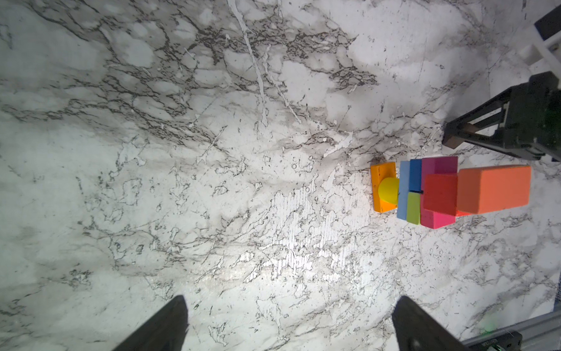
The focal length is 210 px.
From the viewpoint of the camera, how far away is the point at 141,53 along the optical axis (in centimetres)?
19.6

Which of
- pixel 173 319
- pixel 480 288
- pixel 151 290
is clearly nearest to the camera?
pixel 173 319

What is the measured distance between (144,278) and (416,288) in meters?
0.366

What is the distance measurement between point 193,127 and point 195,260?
126 millimetres

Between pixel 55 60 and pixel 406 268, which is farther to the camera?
pixel 406 268

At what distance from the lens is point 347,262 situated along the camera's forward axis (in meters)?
0.274

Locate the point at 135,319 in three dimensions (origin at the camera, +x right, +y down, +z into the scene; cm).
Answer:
(-14.2, 13.2, 20.9)

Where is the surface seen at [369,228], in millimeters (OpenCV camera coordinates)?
(121, 68, 280)

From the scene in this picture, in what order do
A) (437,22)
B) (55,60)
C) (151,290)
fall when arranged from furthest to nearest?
(437,22) > (151,290) > (55,60)

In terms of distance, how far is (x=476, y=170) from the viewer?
0.142 metres

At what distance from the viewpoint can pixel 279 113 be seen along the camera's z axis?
235 millimetres

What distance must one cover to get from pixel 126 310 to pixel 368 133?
1.038 ft

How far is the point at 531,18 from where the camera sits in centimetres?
34.0

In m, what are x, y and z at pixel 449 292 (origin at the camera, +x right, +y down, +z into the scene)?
(0.287, 0.186, 0.338)

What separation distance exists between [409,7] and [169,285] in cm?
41.2

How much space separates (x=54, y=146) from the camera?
184 mm

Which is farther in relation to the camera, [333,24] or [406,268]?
[406,268]

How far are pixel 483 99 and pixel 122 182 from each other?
48.9 cm

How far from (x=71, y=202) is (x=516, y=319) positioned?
0.753 meters

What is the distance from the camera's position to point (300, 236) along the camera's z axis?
252 millimetres

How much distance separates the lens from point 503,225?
36.6 cm

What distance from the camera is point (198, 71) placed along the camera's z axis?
0.210m

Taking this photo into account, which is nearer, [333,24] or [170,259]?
[170,259]
